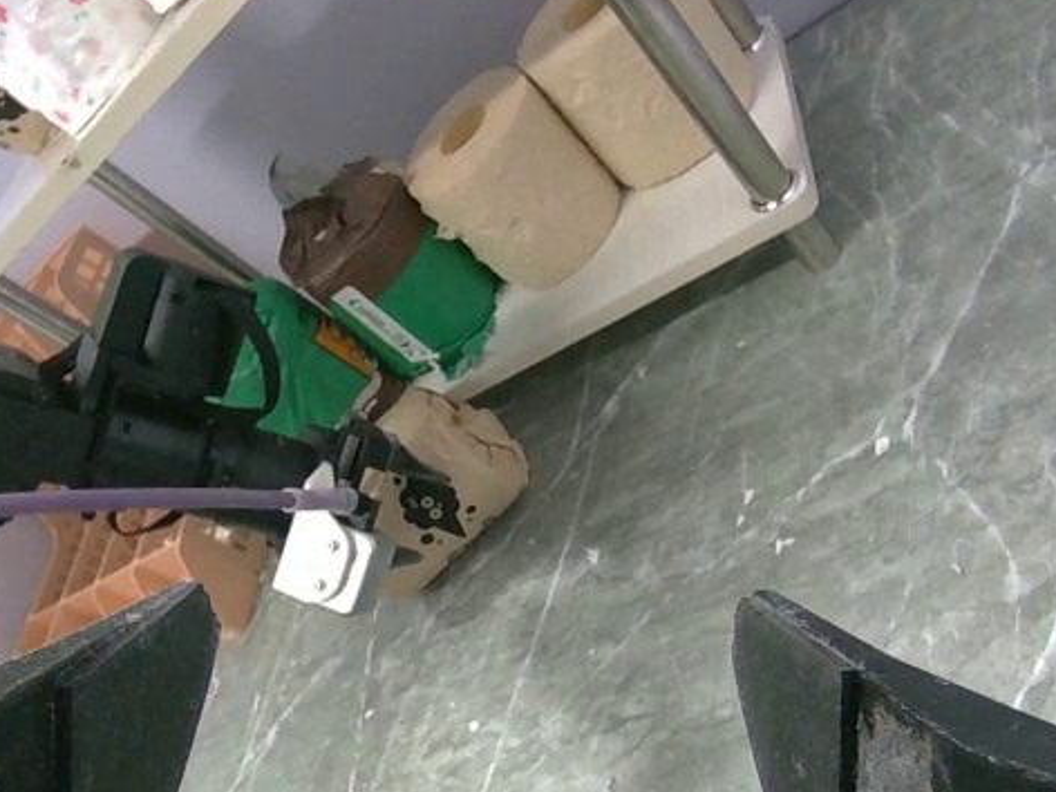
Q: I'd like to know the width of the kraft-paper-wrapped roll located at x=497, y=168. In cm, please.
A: approx. 10.0 cm
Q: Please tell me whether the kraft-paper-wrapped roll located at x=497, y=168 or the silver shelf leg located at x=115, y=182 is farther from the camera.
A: the silver shelf leg
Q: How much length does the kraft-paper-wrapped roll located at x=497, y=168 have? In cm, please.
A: approx. 14.6 cm
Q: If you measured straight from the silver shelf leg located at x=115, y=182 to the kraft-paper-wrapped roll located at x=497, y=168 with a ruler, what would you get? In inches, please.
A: approx. 14.6 in
